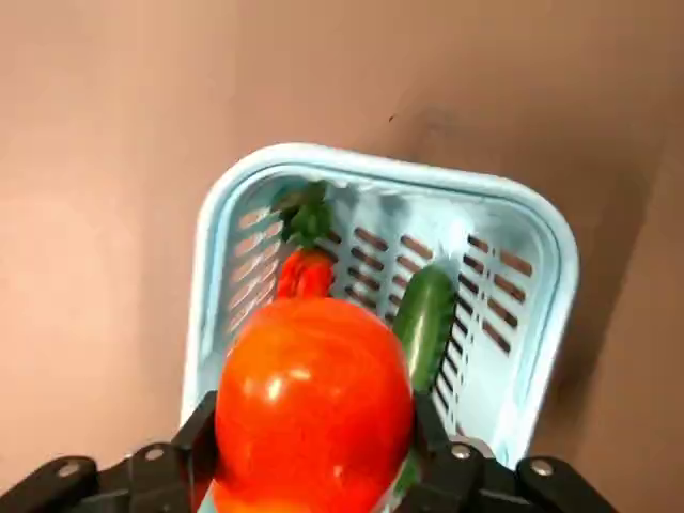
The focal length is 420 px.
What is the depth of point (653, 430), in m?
0.40
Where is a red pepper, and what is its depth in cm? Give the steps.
Location: (307, 267)
Opposite edges: (281, 273), (332, 273)
Apparent size = 332 - 281 = 51 px
Actual size: about 4.2 cm
Distance = focal length * actual size / apparent size = 420 * 4.2 / 51 = 34.6 cm
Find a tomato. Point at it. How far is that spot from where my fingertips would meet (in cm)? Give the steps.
Where the fingertips would meet: at (320, 403), depth: about 15.6 cm
Tomato: at (314, 403), depth: about 11.9 cm
Forward = object depth - fingertip depth = 11.9 - 15.6 = -3.7 cm
Right of the fingertips: about 0.0 cm
Down from the fingertips: about -1.3 cm
Straight-line distance = sqrt(forward^2 + right^2 + down^2) = sqrt((-3.7)^2 + 0.0^2 + (-1.3)^2) = 3.9 cm
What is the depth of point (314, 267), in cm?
33.4
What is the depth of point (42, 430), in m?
0.41
